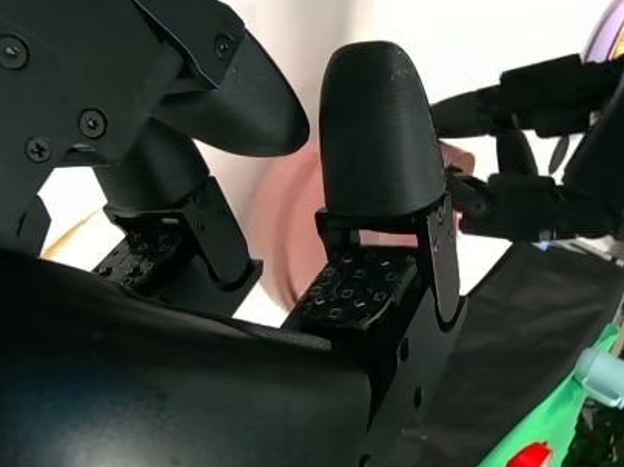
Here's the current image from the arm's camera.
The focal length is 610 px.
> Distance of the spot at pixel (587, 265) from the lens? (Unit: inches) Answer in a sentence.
From the lens, the spot at pixel (587, 265) is about 41.5 in away.
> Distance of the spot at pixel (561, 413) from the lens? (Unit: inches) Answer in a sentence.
From the lens, the spot at pixel (561, 413) is about 38.3 in away.
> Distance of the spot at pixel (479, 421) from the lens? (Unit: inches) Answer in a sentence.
From the lens, the spot at pixel (479, 421) is about 34.6 in away.
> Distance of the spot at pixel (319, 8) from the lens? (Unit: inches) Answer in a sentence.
From the lens, the spot at pixel (319, 8) is about 12.5 in away.
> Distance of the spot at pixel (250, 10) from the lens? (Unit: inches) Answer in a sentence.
From the lens, the spot at pixel (250, 10) is about 11.2 in away.
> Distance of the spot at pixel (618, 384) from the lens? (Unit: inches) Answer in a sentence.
From the lens, the spot at pixel (618, 384) is about 37.3 in away.
